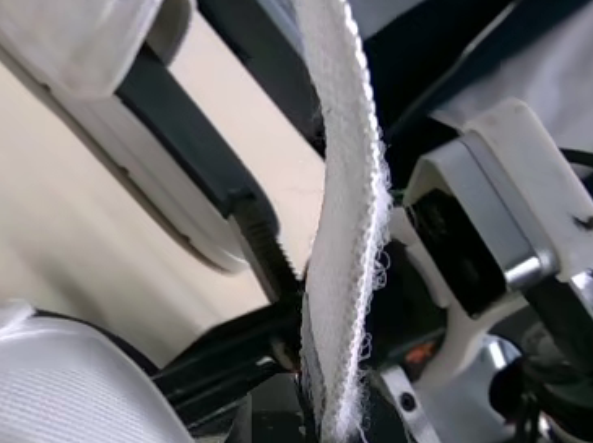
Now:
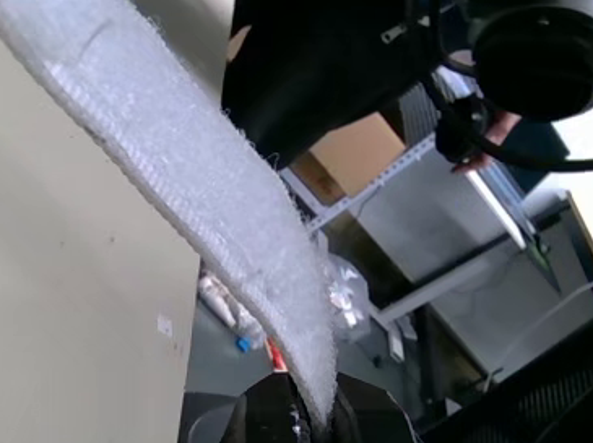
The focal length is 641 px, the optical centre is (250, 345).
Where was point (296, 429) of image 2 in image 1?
on the gripper
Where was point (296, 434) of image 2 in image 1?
on the gripper
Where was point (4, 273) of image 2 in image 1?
out of view
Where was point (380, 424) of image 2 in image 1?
on the gripper
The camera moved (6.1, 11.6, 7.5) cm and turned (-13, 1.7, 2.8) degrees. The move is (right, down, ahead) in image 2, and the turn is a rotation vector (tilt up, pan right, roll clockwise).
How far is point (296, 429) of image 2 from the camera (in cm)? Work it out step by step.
Match in image 1: it moves with the camera, so can't triangulate
Depth by eye ≈ 7.3 cm
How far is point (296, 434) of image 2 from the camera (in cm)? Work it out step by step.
Match in image 1: it moves with the camera, so can't triangulate
Depth by eye ≈ 7.2 cm
